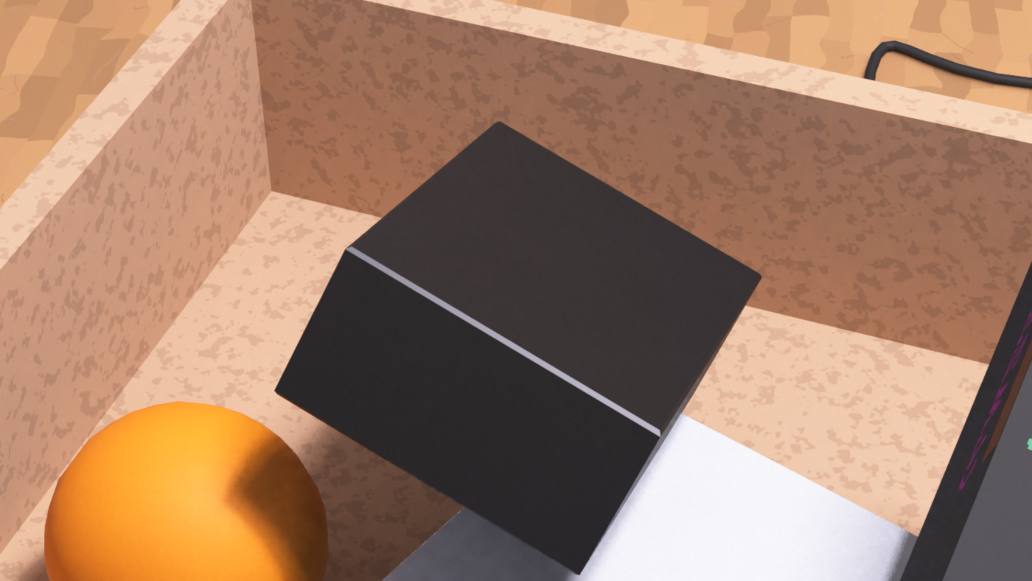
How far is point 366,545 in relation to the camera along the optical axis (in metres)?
0.60

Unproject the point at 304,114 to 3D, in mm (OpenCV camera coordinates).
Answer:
(-57, -47, 679)

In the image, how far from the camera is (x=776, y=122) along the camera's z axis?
2.034 ft

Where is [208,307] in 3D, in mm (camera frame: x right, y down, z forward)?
(-81, 5, 666)

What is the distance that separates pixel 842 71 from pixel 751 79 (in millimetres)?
135

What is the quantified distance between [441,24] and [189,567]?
6.93 inches

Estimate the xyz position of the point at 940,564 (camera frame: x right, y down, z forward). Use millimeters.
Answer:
(73, 47, 435)

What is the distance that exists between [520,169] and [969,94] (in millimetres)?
217

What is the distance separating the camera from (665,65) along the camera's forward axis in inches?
24.48

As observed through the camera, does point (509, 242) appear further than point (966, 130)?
No

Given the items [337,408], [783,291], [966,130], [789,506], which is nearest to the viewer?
[337,408]

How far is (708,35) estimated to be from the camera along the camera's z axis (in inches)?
29.93

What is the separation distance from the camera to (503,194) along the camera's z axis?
549 mm

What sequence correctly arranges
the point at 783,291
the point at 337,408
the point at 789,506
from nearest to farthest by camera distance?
the point at 337,408 → the point at 789,506 → the point at 783,291

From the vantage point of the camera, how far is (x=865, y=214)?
2.059 feet

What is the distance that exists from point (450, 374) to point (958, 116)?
173 mm

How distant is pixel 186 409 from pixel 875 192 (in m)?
0.18

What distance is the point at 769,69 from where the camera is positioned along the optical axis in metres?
0.62

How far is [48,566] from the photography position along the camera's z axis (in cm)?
54.9

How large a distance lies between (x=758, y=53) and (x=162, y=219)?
0.670 ft

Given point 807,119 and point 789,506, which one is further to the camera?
point 807,119

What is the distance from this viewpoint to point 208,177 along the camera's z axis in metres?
0.66
